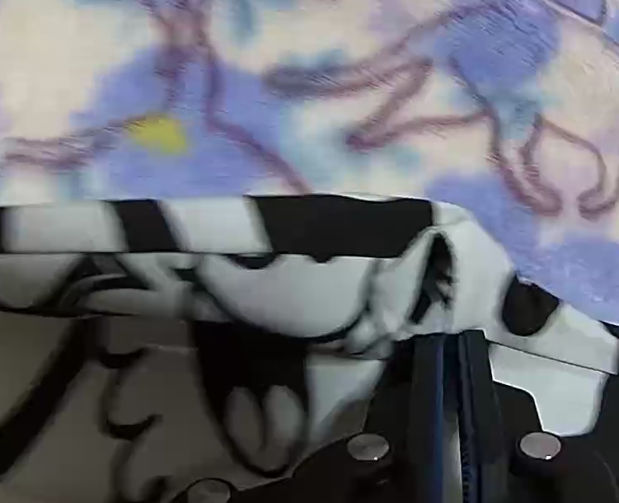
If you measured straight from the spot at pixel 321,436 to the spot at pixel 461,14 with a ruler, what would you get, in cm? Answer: Approx. 12.3cm
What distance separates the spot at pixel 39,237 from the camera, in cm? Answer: Approx. 10.4cm
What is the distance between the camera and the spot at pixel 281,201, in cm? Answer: Approx. 11.4cm
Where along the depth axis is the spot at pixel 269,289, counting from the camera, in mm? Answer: Approx. 111mm
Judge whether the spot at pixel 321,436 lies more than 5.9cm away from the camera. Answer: Yes
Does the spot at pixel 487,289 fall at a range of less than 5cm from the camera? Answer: No
